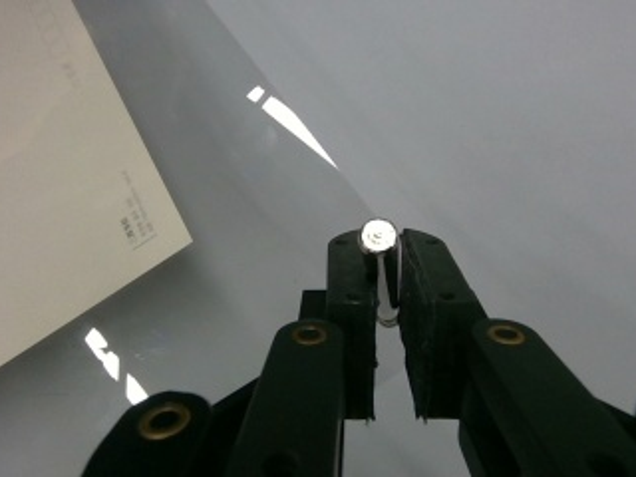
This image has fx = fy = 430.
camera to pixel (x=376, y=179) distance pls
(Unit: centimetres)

19.4 cm

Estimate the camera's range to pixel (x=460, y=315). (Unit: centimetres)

7.4 cm

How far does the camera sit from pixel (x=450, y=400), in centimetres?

7.6 cm

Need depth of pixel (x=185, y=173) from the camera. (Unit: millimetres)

208 mm

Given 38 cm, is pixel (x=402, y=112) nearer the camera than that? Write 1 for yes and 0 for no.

1

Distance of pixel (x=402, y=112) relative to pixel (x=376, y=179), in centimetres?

4.1 cm

